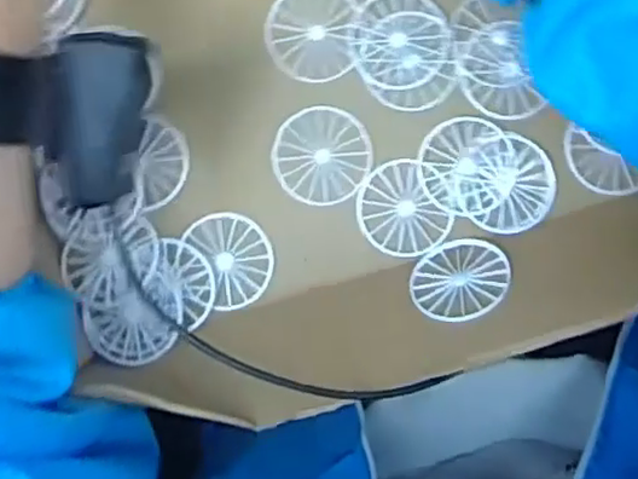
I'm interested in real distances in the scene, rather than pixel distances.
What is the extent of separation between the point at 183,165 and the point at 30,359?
0.441 ft

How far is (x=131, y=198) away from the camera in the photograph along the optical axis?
42.4 cm

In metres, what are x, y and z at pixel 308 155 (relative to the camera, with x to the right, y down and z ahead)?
(-0.005, -0.044, 0.414)

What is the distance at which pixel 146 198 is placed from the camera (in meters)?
0.43

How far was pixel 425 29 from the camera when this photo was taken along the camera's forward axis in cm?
39.7

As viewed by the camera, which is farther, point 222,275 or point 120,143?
point 222,275

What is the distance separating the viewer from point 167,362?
43.0 cm

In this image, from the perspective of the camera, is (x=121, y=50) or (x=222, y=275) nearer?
(x=121, y=50)

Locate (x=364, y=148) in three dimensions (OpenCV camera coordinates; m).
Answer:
(0.024, -0.048, 0.409)

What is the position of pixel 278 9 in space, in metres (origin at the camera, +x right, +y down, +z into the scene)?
(-0.020, -0.121, 0.415)

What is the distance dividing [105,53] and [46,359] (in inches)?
4.91

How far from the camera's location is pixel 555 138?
1.281 feet

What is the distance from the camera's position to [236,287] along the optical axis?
0.43 m

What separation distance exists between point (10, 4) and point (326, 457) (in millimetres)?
282

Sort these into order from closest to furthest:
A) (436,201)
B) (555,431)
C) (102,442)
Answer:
(102,442) → (436,201) → (555,431)

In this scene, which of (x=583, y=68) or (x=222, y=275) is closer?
(x=583, y=68)

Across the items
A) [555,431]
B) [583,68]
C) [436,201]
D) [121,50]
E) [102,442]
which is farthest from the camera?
[555,431]

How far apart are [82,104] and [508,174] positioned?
7.99 inches

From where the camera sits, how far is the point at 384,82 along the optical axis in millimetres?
405

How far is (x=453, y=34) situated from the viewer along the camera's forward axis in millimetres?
396

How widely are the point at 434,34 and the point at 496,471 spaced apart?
249mm

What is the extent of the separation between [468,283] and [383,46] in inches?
5.15

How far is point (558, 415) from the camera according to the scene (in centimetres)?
47.3
